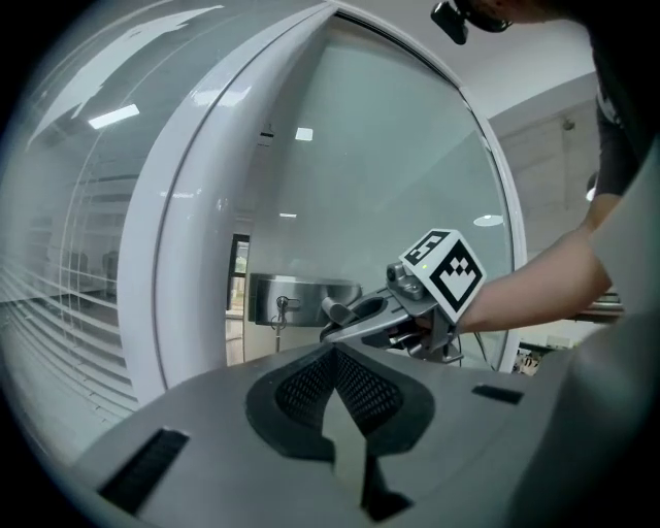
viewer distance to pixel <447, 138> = 66.2 centimeters
